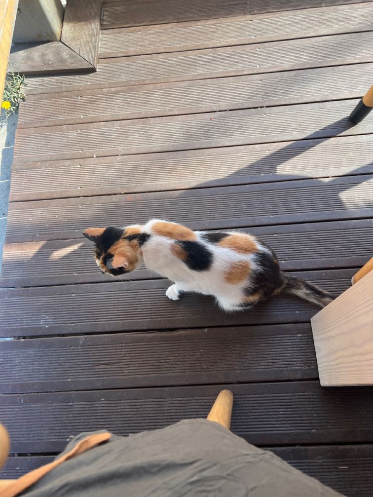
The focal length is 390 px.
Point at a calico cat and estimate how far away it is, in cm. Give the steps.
Pixel: (200, 262)
Opposite edges: (83, 233), (332, 298)
Apparent size = √((332 - 83)² + (298 - 233)²) = 257 px
True size ≈ 53.0 cm
Distance = focal length × true size / apparent size = 390 × 53.0 / 257 = 80.4 cm
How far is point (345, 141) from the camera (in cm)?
105.2
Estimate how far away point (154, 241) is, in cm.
79.4
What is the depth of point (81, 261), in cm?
100.2
